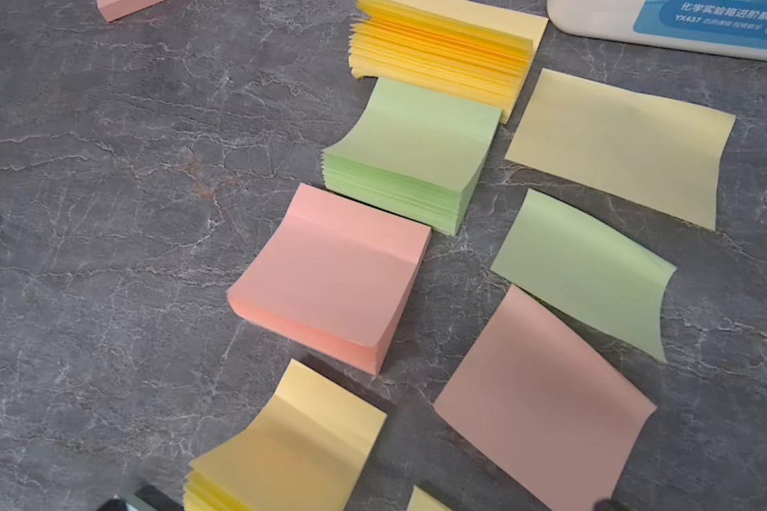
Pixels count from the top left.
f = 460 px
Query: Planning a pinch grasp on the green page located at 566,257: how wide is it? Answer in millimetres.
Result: 47 mm
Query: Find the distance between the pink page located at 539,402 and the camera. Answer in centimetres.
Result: 20.7 cm
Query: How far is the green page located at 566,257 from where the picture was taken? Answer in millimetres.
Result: 230 mm
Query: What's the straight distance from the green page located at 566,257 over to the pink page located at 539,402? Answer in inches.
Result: 2.7 in
